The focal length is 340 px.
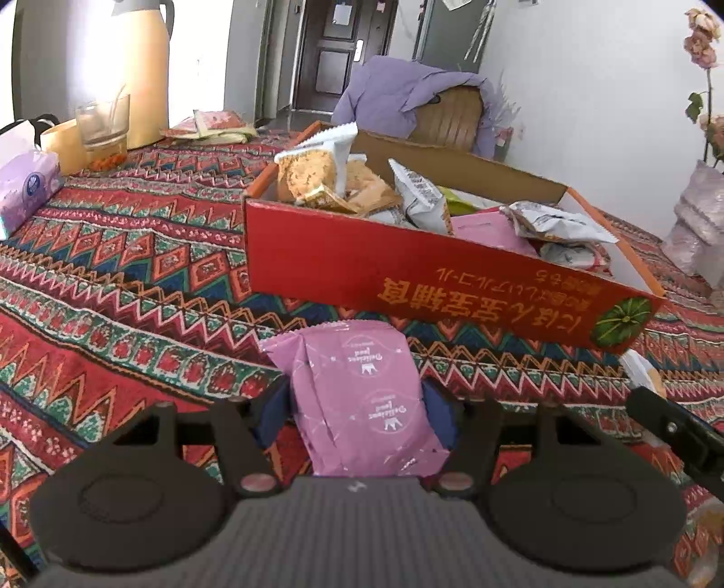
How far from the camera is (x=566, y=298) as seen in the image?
201mm

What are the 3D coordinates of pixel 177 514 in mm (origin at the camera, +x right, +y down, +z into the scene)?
(-32, 37, 44)

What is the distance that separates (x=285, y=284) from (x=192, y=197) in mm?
189

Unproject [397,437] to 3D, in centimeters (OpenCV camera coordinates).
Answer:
(1.5, 5.3, 12.3)

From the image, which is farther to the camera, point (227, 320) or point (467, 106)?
point (467, 106)

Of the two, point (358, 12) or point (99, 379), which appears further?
point (358, 12)

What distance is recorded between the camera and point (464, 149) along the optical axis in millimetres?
1025

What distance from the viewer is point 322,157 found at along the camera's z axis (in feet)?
0.608

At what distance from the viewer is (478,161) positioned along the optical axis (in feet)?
1.176

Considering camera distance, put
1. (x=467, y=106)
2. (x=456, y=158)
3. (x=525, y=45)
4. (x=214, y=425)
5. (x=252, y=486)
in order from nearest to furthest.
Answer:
1. (x=252, y=486)
2. (x=214, y=425)
3. (x=456, y=158)
4. (x=467, y=106)
5. (x=525, y=45)

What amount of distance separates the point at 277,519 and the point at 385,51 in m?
4.806

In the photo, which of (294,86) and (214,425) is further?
(294,86)

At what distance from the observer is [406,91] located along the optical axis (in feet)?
3.106

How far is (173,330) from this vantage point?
0.188 m

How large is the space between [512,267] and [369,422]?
128 mm

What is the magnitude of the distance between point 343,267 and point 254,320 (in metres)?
0.065

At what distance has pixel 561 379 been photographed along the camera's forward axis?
208 millimetres

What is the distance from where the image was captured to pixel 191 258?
0.242m

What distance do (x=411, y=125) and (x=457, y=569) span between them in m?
1.159

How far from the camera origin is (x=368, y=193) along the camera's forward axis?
0.213 metres

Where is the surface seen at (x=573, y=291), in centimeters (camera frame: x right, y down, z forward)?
(14.6, -0.7, 19.6)

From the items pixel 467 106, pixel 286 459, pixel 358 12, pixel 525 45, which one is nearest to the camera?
pixel 286 459

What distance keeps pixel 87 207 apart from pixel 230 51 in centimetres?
255.2
